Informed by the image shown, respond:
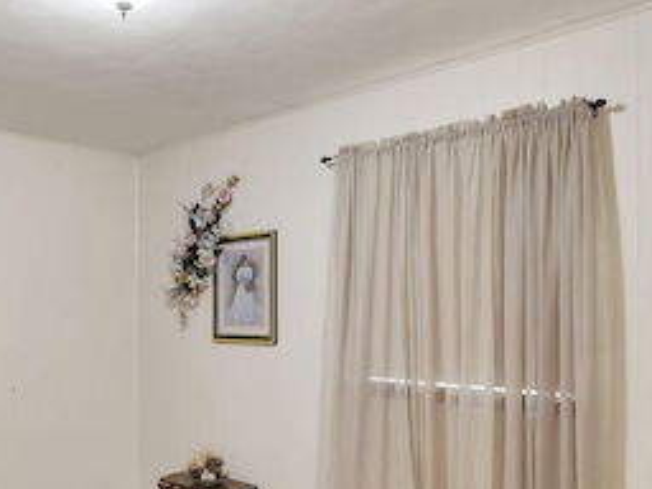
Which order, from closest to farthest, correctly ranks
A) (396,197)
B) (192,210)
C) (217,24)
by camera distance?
(217,24), (396,197), (192,210)

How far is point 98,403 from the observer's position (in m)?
4.35

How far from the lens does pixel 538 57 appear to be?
299cm

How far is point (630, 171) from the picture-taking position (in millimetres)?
2741

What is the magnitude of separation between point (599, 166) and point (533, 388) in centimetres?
85

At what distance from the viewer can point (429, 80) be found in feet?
10.9

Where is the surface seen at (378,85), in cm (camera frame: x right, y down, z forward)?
(22, -73, 346)

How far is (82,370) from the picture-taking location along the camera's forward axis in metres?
4.28

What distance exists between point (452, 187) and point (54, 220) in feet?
8.07

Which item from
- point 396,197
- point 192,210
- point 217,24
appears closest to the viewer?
point 217,24

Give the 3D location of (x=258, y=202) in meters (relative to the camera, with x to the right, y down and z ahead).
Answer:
(-0.40, -0.22, 3.95)

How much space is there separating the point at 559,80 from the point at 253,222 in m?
1.73

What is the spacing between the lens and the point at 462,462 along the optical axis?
2938mm

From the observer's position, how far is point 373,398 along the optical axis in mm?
3259

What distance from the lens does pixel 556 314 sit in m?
2.78

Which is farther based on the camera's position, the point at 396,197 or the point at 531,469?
the point at 396,197

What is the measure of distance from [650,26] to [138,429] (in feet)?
11.8

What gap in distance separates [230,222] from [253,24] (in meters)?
1.60

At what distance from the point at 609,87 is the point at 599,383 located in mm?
1075

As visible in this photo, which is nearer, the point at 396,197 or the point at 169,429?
the point at 396,197

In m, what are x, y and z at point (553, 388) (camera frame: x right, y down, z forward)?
(0.83, 0.55, 2.74)

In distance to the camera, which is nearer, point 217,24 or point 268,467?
point 217,24

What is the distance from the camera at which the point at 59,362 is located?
4.17 meters
